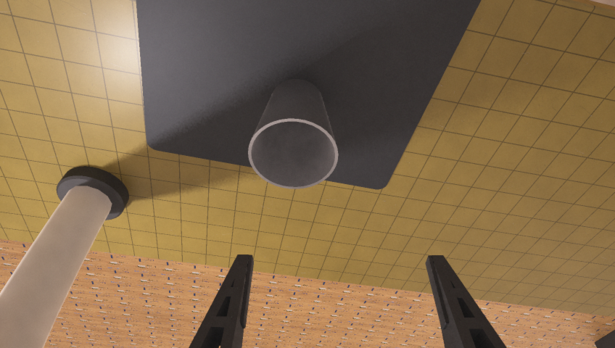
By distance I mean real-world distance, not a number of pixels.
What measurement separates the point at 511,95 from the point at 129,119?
0.458 meters

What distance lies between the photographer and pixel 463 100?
1.434 ft

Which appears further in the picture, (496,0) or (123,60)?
(123,60)

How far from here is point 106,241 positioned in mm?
622

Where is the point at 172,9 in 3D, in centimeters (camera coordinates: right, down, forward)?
(-13.4, -16.4, 37.0)

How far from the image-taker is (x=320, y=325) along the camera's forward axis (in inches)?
101.05

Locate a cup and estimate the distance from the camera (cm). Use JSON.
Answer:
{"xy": [294, 142], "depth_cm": 43.4}

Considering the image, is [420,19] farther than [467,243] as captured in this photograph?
No

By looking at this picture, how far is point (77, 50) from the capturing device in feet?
1.322

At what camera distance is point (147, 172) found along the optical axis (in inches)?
20.46

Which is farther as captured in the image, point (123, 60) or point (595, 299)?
point (595, 299)

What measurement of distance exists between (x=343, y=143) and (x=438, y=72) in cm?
14.0

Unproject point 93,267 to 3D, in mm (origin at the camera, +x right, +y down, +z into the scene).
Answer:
(-1227, 539, 2141)

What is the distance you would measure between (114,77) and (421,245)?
507mm

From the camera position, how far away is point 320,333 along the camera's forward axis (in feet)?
8.655

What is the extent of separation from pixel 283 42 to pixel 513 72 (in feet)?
0.840

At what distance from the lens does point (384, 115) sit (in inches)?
17.69

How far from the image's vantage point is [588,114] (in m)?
0.448
